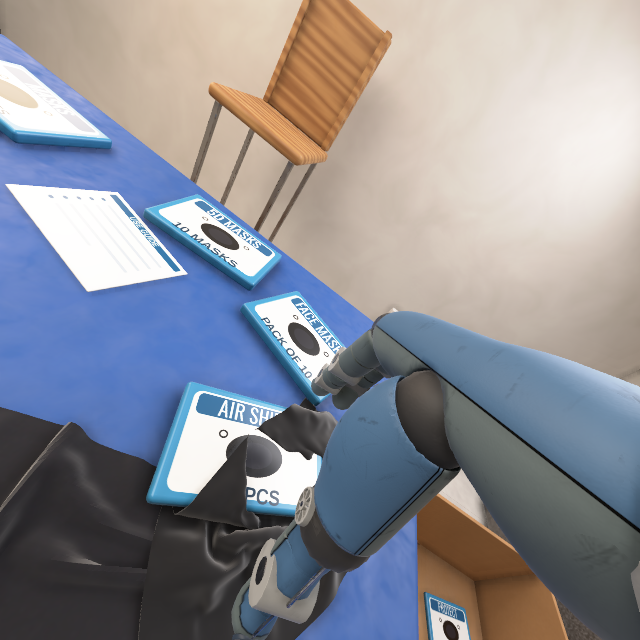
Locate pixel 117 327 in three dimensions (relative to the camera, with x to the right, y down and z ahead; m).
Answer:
(-0.264, 0.010, 0.363)

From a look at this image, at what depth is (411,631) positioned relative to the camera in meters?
0.328

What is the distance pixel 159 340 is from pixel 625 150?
2.128m

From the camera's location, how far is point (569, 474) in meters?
0.060

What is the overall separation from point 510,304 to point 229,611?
212.3 centimetres

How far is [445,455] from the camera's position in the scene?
0.100 metres

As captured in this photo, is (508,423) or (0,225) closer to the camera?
(508,423)

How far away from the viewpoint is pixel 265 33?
149.1 centimetres

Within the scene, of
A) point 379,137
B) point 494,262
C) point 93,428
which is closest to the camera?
point 93,428

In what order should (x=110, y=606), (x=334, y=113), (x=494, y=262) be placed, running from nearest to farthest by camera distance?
(x=110, y=606)
(x=334, y=113)
(x=494, y=262)

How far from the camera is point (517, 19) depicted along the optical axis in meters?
1.233

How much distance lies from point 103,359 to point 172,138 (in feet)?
7.104

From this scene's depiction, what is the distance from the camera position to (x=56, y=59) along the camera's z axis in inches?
72.72

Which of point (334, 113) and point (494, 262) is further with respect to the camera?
point (494, 262)

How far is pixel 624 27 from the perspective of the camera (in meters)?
1.167

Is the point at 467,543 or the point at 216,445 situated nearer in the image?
the point at 216,445

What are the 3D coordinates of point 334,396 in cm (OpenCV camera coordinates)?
(1.6, 8.7, 31.5)

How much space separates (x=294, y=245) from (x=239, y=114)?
1.018 metres

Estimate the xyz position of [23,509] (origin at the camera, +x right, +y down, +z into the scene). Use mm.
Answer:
(-234, 149, 220)

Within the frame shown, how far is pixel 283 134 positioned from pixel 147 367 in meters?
1.137

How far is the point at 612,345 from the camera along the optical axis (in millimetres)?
1808

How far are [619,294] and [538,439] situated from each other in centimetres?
235.2

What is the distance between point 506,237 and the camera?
166.4cm
